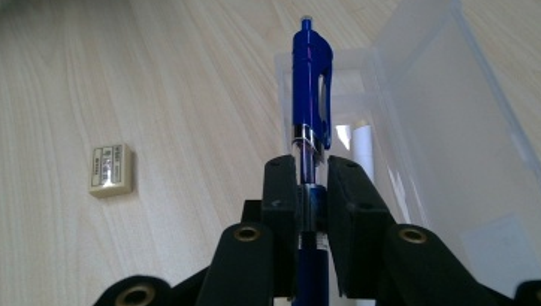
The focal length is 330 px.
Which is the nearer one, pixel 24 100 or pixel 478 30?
pixel 24 100

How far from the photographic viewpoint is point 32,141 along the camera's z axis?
0.232 meters

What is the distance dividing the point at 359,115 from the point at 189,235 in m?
0.145

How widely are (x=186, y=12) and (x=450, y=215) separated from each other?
0.265 meters

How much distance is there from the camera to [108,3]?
11.85 inches

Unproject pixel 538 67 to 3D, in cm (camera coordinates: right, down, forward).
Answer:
(21.8, -6.9, 25.8)

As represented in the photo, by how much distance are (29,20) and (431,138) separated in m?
0.341

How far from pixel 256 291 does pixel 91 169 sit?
7.53 inches

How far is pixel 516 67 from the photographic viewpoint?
0.848 feet

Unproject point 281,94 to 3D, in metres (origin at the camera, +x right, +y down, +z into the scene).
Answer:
(0.009, -0.043, 0.243)

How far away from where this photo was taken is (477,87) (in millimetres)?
149

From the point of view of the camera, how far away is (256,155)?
8.81 inches

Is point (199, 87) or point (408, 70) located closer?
point (408, 70)

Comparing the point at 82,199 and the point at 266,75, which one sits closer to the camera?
the point at 82,199

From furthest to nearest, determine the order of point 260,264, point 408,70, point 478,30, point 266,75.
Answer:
1. point 478,30
2. point 266,75
3. point 408,70
4. point 260,264

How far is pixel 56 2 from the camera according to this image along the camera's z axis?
0.303 metres

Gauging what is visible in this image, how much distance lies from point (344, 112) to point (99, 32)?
0.220m

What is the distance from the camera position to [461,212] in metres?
0.158

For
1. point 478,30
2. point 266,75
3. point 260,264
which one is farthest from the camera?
point 478,30

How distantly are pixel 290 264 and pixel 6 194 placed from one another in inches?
8.89

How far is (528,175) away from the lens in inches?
4.85

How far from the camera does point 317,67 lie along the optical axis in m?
0.105

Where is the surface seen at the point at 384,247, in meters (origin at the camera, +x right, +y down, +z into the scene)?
(0.023, 0.019, 0.065)
